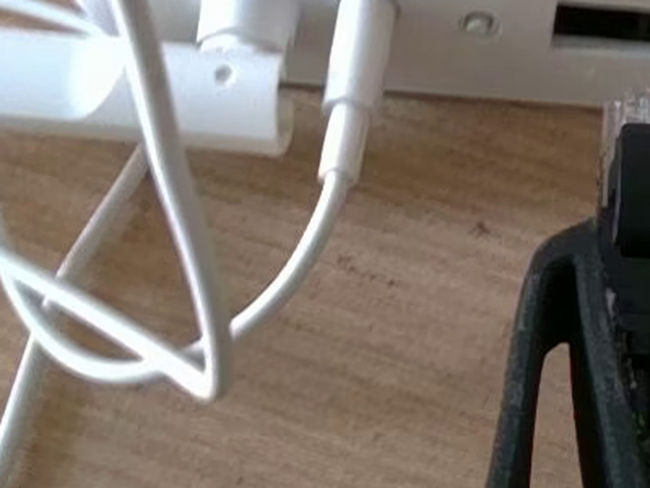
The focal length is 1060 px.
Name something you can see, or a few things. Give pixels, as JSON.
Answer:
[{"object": "ethernet cable", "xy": [645, 179]}]

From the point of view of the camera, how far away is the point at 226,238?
16.3 cm

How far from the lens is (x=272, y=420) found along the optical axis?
0.492ft

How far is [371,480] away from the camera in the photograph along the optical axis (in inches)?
5.67

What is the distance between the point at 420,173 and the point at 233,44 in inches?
1.36

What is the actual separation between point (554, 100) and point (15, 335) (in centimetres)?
8.6

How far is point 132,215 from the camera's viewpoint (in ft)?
0.55

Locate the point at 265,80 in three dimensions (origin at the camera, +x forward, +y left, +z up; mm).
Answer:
(144, 7, 21)

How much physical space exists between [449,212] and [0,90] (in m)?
0.06

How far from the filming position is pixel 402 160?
166mm

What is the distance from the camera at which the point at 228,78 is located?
0.14m

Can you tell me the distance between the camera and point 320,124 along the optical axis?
0.17 m

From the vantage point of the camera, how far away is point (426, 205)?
0.16 meters

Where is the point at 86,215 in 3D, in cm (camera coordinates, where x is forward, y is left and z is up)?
(16.8, 3.4, 0.4)
